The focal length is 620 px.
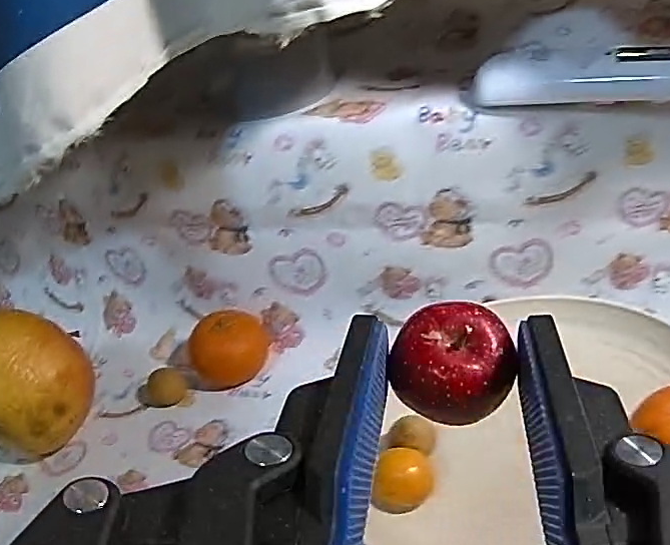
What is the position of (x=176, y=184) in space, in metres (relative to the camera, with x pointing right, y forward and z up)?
(-0.098, 0.367, 0.051)

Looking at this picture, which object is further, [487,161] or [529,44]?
[529,44]

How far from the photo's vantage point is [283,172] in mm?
342

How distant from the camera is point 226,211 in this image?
14.45 inches

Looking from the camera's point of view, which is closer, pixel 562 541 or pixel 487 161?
pixel 562 541

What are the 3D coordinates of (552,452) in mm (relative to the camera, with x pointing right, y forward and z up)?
(31, 84, -27)

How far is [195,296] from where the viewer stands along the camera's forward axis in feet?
1.352

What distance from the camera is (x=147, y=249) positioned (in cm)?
40.6

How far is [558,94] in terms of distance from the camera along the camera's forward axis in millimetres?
273

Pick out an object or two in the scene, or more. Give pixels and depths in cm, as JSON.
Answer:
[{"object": "red apple", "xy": [452, 362], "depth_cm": 11.9}, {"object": "large yellow fruit", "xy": [23, 381], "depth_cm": 31.2}, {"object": "bear-print cloth", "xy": [552, 220], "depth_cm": 31.7}, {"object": "cream plate", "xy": [452, 519], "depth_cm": 26.1}, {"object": "small brownish fruit", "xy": [166, 384], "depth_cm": 37.0}]

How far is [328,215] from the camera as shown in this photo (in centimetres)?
34.9

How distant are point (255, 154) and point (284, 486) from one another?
0.913ft

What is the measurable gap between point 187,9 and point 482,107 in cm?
16.0

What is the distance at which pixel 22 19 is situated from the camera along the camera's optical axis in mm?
227

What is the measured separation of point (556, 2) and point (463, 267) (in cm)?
19.0

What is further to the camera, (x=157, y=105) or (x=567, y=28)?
(x=157, y=105)

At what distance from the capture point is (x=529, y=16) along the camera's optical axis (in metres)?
0.359

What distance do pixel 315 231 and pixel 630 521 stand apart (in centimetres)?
29.7
